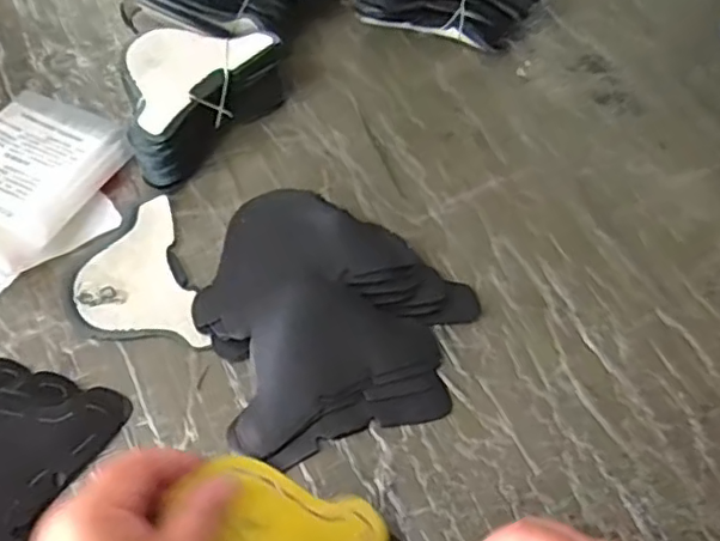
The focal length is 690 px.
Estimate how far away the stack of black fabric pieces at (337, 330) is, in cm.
46.3
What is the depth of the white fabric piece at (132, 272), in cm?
48.2
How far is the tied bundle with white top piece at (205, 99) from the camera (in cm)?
54.6
